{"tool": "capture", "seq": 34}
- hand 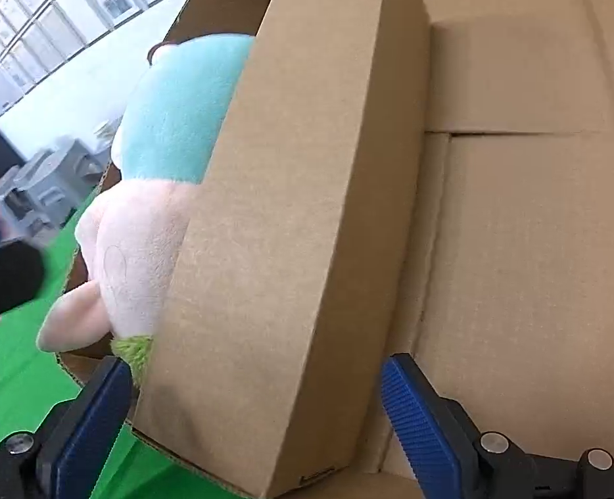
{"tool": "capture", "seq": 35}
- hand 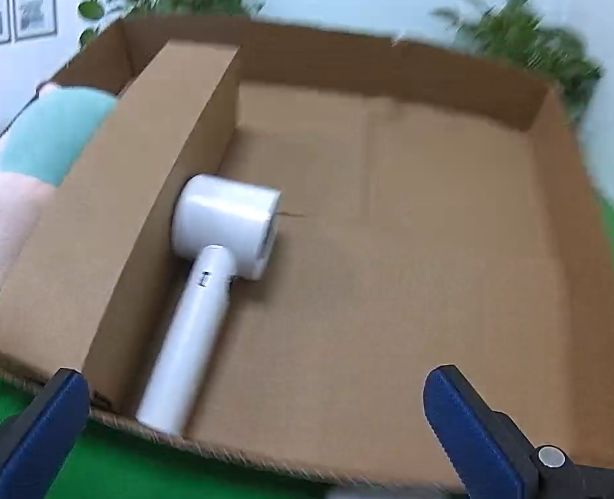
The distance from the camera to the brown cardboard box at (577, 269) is 26 cm.
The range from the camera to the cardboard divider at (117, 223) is 17 cm.
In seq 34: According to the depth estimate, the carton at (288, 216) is 12 cm from the camera.
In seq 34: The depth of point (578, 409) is 11 cm.
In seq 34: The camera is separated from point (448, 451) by 8 cm.
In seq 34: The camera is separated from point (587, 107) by 15 cm.
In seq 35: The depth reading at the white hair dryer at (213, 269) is 20 cm.
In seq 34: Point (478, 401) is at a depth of 13 cm.
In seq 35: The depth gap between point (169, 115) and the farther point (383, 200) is 8 cm.
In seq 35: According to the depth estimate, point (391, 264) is 27 cm from the camera.
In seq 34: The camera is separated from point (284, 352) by 11 cm.
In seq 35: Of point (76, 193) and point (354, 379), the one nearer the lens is point (76, 193).
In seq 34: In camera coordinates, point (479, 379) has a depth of 14 cm.
